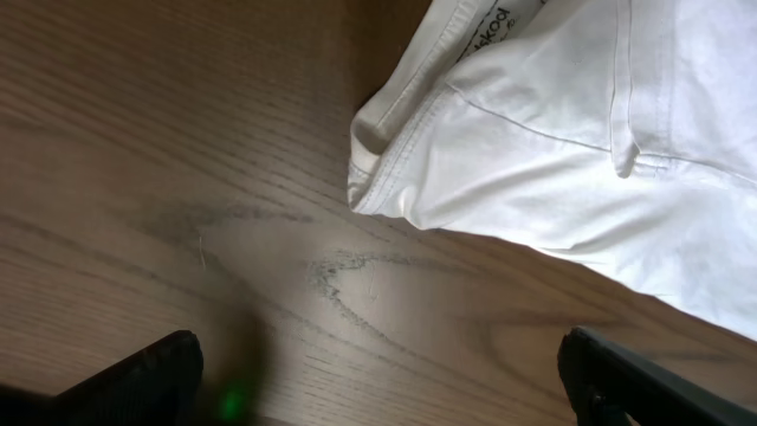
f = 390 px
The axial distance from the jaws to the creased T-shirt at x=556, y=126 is 12.7 cm.
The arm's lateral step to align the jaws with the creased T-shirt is 9.2 cm to the right.
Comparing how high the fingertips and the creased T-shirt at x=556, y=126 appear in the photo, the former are lower.
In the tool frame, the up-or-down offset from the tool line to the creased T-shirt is 2.5 cm up.
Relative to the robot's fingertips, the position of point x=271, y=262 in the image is higher.
